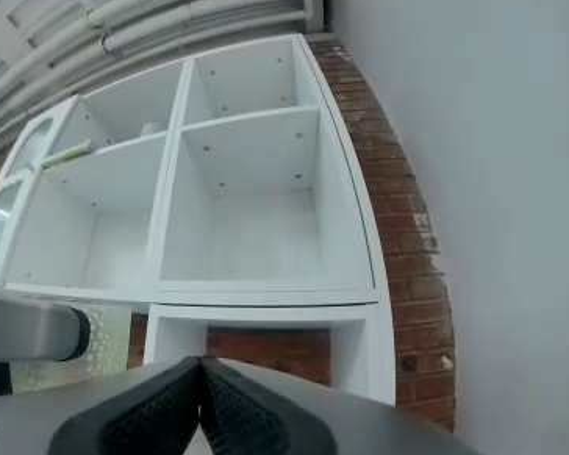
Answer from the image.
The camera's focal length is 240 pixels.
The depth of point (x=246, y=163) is 50.3cm.
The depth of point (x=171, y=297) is 26.6cm.
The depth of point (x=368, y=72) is 89.5cm.
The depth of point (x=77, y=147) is 38.0cm.
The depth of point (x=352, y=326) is 31.7cm.
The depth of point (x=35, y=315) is 5.7cm.
